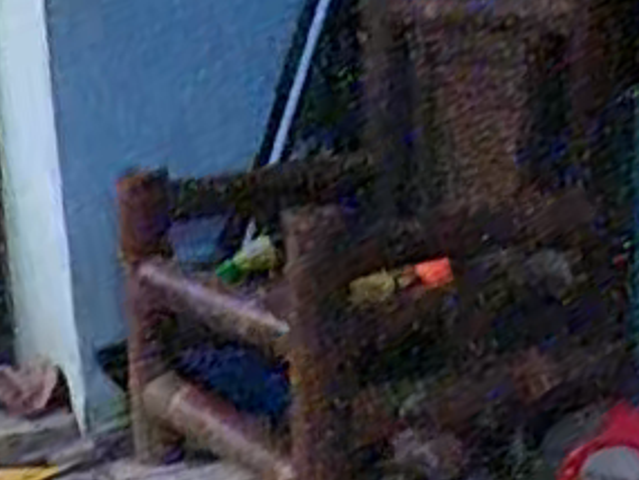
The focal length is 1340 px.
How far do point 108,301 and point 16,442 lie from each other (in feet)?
0.923

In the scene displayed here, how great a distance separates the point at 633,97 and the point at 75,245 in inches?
34.50

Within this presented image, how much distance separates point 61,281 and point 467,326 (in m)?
0.705

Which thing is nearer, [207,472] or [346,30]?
[207,472]

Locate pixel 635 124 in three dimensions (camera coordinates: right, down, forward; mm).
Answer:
(396, -145, 1732)

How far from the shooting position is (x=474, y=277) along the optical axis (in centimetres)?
185.2

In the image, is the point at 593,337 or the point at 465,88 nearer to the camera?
the point at 593,337

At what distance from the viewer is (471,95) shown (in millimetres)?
1960

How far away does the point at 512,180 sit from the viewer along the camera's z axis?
1.844 metres

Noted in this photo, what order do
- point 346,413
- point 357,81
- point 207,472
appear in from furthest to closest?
1. point 357,81
2. point 207,472
3. point 346,413

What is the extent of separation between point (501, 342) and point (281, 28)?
68.2 cm

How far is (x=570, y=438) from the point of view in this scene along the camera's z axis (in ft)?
5.756

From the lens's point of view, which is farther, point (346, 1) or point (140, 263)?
point (346, 1)

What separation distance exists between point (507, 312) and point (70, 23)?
0.800 m

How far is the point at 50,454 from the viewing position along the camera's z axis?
2.059 metres

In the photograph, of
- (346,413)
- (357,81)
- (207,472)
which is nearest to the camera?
(346,413)

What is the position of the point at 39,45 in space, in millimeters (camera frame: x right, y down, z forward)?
(-447, -310, 2112)

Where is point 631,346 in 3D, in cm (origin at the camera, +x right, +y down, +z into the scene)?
(41.0, 14.1, 181.8)

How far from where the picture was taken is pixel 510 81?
6.228 ft

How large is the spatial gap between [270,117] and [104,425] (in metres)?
0.560

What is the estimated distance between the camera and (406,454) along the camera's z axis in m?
1.767

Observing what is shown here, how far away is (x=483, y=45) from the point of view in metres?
1.941

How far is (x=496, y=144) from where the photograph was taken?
1882 millimetres
